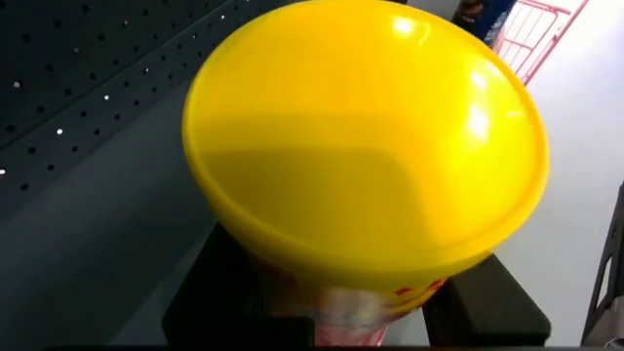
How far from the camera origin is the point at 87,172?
30.7cm

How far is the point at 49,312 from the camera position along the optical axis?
0.776ft

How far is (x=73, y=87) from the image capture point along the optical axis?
284 mm

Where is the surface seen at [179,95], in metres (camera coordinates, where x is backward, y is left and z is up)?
(-0.373, 0.154, 0.101)

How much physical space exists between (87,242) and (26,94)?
12.8cm

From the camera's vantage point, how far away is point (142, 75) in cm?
34.0

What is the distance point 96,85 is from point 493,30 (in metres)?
0.472

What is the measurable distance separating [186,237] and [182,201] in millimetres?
37

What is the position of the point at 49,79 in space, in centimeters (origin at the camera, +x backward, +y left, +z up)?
(-26.5, 21.7, 8.5)

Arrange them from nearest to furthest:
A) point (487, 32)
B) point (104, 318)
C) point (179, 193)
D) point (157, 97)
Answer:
1. point (104, 318)
2. point (179, 193)
3. point (157, 97)
4. point (487, 32)

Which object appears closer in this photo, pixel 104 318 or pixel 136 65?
pixel 104 318

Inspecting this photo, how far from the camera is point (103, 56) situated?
296mm

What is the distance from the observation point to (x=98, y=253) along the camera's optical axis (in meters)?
0.261

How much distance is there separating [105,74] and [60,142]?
0.247 ft

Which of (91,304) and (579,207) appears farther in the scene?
(579,207)

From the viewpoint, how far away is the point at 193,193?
0.969ft

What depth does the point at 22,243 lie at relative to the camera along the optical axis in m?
0.266
